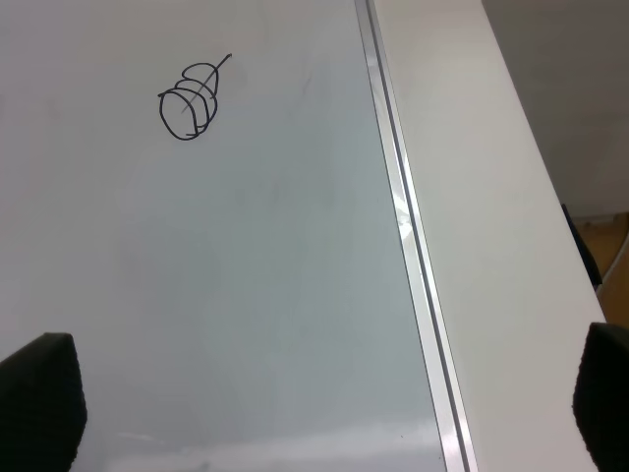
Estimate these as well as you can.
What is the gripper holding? Nothing.
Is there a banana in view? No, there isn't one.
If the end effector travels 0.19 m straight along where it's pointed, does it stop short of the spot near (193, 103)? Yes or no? yes
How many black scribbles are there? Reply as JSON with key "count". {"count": 1}
